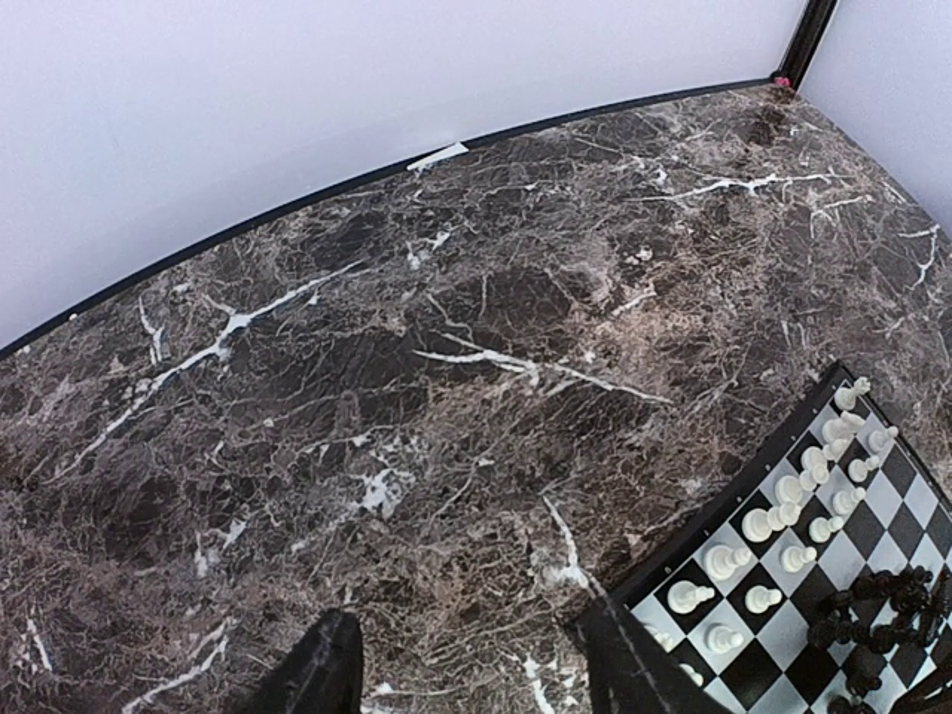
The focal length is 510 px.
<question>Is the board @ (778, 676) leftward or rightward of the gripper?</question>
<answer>Right, I think.</answer>
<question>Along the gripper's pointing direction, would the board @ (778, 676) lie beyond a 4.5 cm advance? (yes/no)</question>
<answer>Yes</answer>
